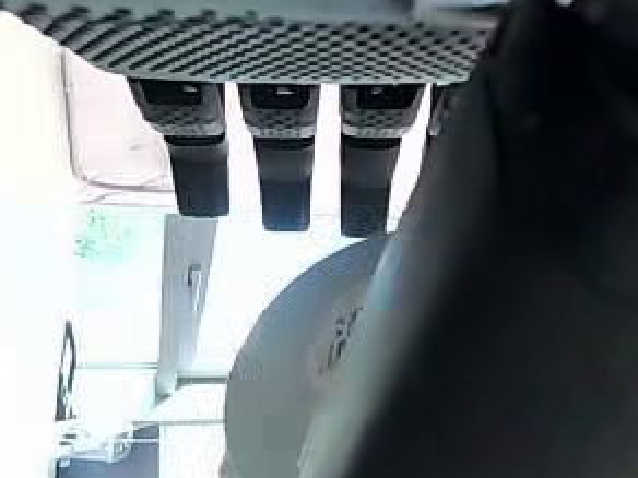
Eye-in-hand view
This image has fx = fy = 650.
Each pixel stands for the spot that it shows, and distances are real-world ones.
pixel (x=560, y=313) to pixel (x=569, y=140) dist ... 13 mm.
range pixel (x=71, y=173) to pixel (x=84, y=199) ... 75 mm.
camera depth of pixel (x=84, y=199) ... 1106 mm.
